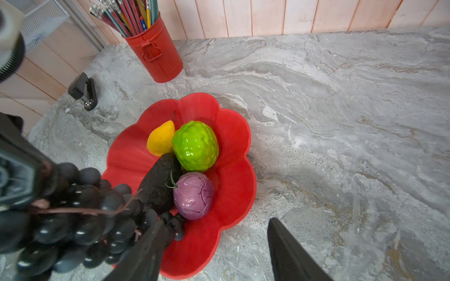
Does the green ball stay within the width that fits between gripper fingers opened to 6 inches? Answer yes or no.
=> Yes.
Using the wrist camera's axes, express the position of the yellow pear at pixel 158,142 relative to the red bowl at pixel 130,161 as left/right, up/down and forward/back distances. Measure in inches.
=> 2.4 right, 1.3 up, 1.0 back
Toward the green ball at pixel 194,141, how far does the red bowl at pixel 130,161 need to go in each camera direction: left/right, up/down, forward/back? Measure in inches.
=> 4.9 right, 1.4 up, 2.9 back
